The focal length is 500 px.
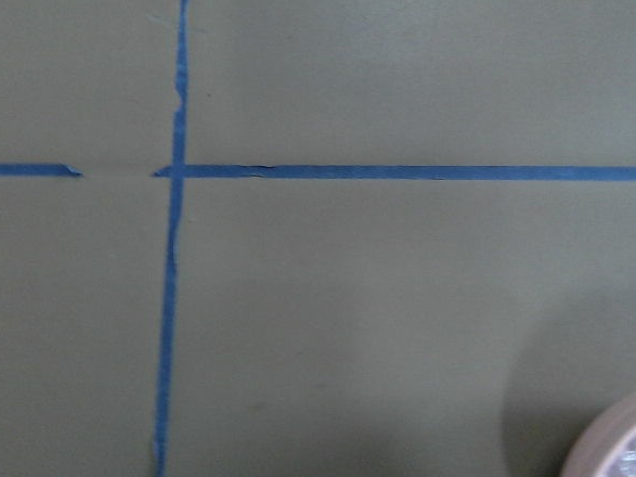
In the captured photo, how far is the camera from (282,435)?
1.187 ft

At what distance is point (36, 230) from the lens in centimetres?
37.9

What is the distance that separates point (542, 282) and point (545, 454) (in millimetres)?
119

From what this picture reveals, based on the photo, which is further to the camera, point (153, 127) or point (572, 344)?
point (153, 127)

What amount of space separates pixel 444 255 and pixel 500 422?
0.402 feet

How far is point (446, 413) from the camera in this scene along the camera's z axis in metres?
0.355

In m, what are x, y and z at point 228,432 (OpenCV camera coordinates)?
(-0.065, 0.140, 0.364)

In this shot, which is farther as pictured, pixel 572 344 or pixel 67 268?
pixel 67 268

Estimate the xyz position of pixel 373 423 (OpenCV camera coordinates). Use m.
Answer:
(0.039, 0.131, 0.358)

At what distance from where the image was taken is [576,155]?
35.4 centimetres

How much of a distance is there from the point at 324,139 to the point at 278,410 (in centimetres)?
19.9

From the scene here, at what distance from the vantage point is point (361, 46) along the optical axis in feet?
1.202

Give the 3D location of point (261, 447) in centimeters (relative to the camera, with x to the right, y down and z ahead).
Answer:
(-4.0, 15.0, 36.2)

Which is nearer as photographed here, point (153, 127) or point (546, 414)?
point (546, 414)

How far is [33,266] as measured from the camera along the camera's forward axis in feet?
1.241

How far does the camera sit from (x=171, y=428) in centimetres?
36.7

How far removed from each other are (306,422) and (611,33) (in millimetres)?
354

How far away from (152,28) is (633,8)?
35.2 centimetres

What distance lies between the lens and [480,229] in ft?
1.171

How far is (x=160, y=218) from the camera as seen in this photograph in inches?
14.67
